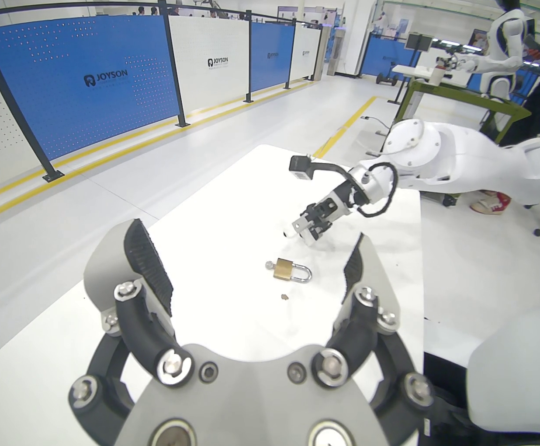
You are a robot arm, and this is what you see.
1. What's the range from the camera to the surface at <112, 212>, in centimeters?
133.7
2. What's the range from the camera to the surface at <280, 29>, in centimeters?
326.5
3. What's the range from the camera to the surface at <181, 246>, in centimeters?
44.6
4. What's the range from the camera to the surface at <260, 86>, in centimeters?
347.9
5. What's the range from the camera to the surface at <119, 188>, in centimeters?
151.2
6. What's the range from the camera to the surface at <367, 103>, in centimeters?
393.9
